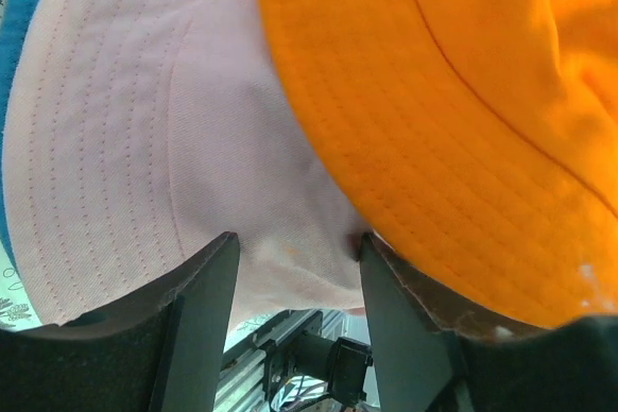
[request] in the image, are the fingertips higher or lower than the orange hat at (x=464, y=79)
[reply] Lower.
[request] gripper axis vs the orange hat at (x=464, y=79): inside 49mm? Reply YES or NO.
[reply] NO.
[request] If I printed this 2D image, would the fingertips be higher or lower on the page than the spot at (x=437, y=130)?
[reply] Lower.
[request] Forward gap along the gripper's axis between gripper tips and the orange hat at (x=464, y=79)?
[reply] 26mm.
